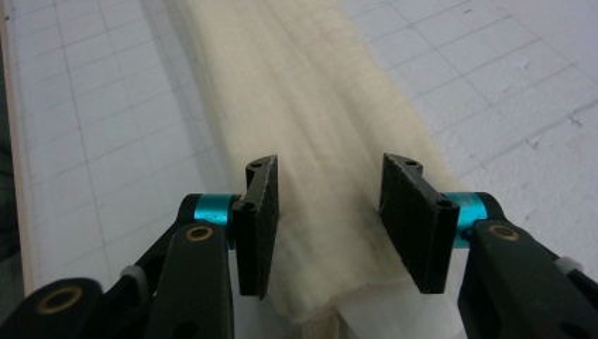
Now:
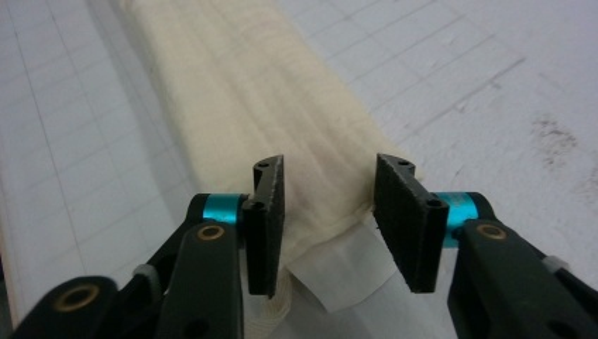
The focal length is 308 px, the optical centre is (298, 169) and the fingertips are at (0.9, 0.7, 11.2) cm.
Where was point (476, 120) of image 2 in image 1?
[551, 159]
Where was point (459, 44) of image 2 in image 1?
[534, 70]
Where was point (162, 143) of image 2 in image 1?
[202, 142]
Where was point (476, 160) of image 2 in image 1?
[549, 205]
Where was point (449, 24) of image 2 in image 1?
[524, 46]
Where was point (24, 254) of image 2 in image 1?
[47, 248]
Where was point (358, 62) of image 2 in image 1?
[421, 78]
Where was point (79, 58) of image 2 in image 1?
[119, 37]
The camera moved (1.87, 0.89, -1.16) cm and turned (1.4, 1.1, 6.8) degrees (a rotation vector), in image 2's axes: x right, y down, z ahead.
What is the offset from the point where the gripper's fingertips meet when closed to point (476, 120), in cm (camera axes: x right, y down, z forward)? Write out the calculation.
Same point in image 1: (551, 159)
Lens distortion: small
Without the rotation = (551, 159) rotated by (-1.4, -1.1, -6.8) degrees = (538, 138)
Parallax in x = 538 - 476 = 62 px
Pixels from centre = 538 - 298 = 240 px
Depth = (focal length * move right - pixels from centre * move ahead) / parallax = (308 * 1.87 - 240 * (-1.16)) / 62 = (575.96 - (-278.4)) / 62 = 854.36 / 62 = 13.8 cm
Right of the camera = (x - centre x) * depth / focal length = (476 - 298) * 13.8 / 308 = 8.0 cm
Down from the camera = (y - centre y) * depth / focal length = (120 - 169) * 13.8 / 308 = -2.2 cm
Offset = (right, down, depth) - fingertips = (8.0, -2.2, 13.8) - (0.9, 0.7, 11.2) = (7.1, -2.9, 2.6) cm
Between the fingers? no
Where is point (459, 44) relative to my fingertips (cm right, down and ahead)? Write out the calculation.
Same point in image 1: (534, 70)
Lens distortion: small
Without the rotation = (534, 70) rotated by (-1.4, -1.1, -6.8) degrees = (510, 53)
Parallax in x = 510 - 459 = 51 px
Pixels from centre = 510 - 298 = 212 px
Depth = (focal length * move right - pixels from centre * move ahead) / parallax = (308 * 1.87 - 212 * (-1.16)) / 51 = (575.96 - (-245.92)) / 51 = 821.88 / 51 = 16.1 cm
Right of the camera = (x - centre x) * depth / focal length = (459 - 298) * 16.1 / 308 = 8.4 cm
Down from the camera = (y - centre y) * depth / focal length = (44 - 169) * 16.1 / 308 = -6.5 cm
Offset = (right, down, depth) - fingertips = (8.4, -6.5, 16.1) - (0.9, 0.7, 11.2) = (7.5, -7.2, 4.9) cm
Between the fingers? no
